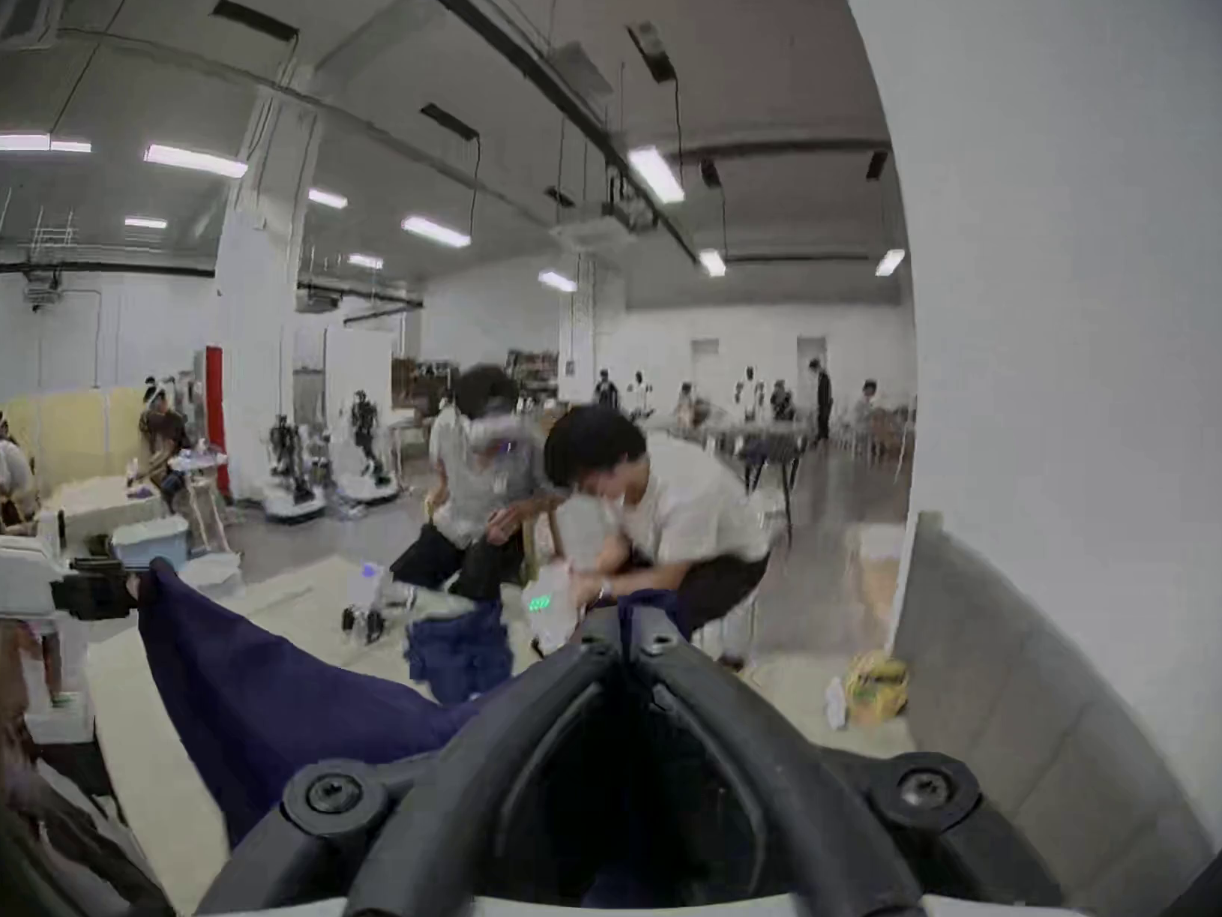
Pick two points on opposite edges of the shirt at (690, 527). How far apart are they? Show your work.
True size: about 30.2 cm
Opposite edges: (672, 562), (724, 465)
Apparent size = sqrt((724 - 672)^2 + (562 - 465)^2) = 110 px
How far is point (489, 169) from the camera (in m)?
6.65
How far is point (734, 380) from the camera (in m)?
8.50
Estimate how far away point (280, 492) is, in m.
2.99
